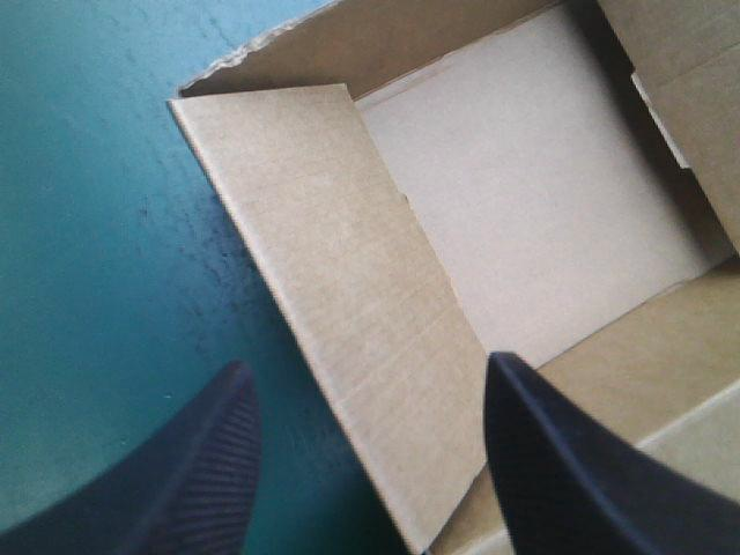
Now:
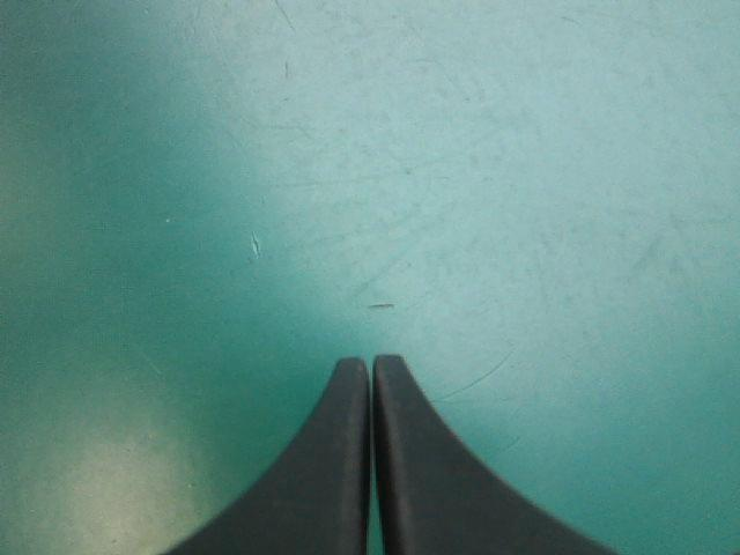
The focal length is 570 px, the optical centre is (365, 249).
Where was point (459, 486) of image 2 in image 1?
on the gripper
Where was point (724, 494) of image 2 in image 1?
out of view
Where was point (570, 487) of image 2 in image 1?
out of view
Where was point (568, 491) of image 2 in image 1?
out of view
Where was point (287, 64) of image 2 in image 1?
out of view
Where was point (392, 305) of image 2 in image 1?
out of view
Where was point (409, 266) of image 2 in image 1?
out of view
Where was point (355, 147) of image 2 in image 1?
out of view
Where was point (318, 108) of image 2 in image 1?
out of view
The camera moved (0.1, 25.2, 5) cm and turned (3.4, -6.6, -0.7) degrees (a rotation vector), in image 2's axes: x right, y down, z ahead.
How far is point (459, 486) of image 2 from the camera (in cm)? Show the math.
Same point in image 1: it moves with the camera, so can't triangulate
Depth by eye: about 7.2 cm
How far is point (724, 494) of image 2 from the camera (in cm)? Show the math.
Same point in image 1: out of view, so can't triangulate
Depth by eye: about 19.8 cm
